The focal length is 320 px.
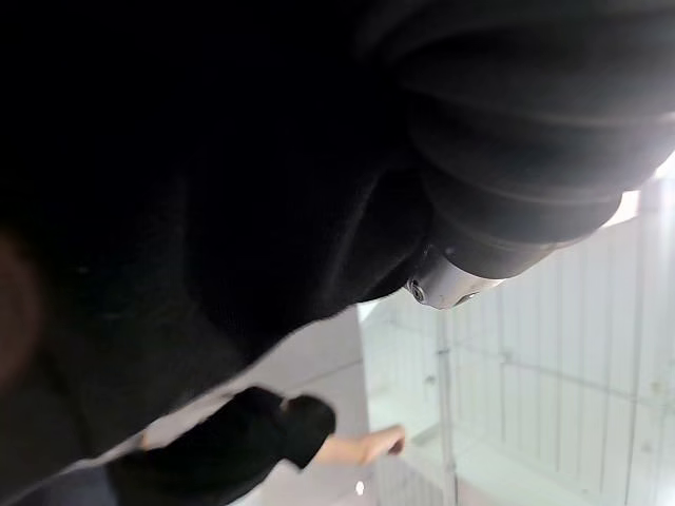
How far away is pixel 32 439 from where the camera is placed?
0.09m

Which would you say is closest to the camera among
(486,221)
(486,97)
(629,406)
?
(486,97)

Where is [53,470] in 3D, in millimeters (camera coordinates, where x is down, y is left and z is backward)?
(63, 89, -95)

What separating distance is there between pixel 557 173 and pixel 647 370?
1332 mm

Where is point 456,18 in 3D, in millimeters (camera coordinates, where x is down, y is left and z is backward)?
(-41, -19, -54)

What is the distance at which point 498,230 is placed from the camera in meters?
0.09

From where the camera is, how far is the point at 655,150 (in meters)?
0.07

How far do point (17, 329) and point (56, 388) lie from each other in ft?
0.07

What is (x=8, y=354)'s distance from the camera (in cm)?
8.3

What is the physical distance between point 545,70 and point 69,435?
0.486ft

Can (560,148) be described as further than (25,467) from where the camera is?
No

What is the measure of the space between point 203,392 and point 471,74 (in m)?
0.11

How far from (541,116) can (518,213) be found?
0.03m

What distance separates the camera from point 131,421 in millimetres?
99

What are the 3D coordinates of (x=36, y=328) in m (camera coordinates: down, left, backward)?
(0.018, 0.083, -0.085)

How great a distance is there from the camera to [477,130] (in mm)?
68

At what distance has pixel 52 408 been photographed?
90mm

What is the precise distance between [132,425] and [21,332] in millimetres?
41

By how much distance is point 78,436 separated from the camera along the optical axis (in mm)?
94

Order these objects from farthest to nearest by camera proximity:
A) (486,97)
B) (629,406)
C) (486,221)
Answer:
(629,406) → (486,221) → (486,97)

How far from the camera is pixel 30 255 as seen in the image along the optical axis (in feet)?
0.27

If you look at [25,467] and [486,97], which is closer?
[486,97]

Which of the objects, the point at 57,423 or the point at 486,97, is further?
the point at 57,423
